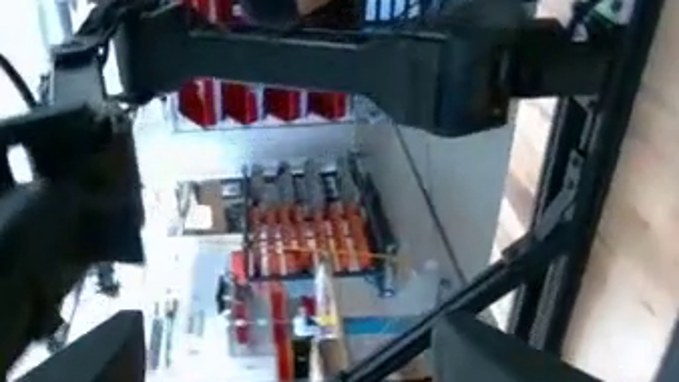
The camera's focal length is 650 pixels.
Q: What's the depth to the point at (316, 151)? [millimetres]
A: 5440 millimetres.
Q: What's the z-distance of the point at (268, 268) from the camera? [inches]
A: 181.4 inches.
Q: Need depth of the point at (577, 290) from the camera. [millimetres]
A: 587 millimetres.
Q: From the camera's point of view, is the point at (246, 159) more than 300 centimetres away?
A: Yes.
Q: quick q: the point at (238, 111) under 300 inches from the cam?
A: Yes.
